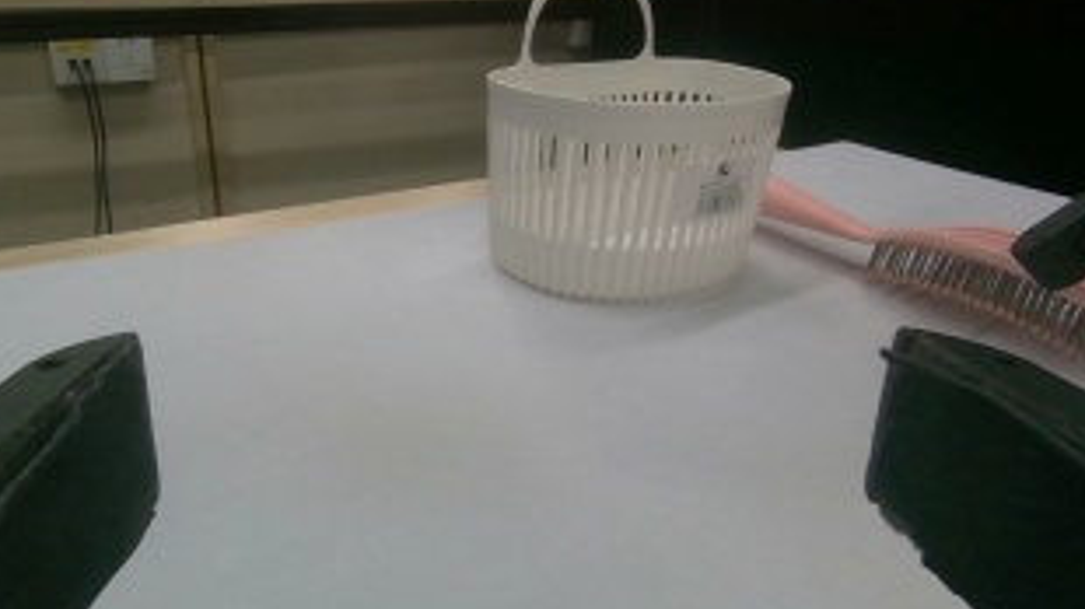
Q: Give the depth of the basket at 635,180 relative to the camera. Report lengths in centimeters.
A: Looks like 34.6 cm.
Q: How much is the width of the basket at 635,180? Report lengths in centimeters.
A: Something like 14.0 cm.
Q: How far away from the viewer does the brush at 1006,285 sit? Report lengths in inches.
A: Looks like 13.9 in.
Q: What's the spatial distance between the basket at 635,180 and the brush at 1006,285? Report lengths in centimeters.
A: Close to 18.3 cm.
